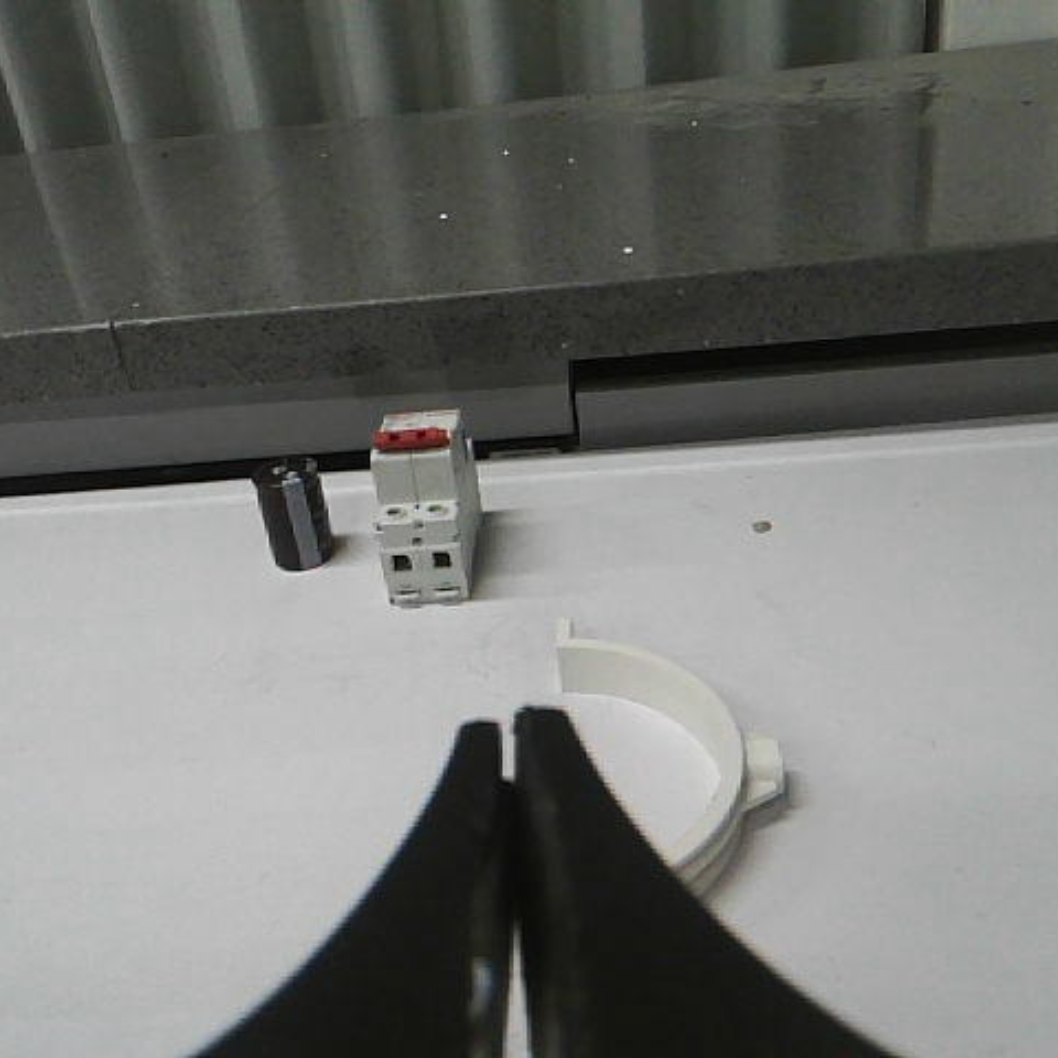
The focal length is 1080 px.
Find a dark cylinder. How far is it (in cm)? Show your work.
Position in the image: (285, 483)
Edges: (280, 459), (310, 567)
Size in pixels = sqrt((310 - 280)^2 + (567 - 459)^2) = 112 px
Real size ≈ 5.2 cm
Distance = focal length * real size / size in pixels = 1080 * 5.2 / 112 = 50.1 cm
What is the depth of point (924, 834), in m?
0.33
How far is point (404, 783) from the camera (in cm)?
37.3
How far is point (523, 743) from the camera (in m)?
0.11
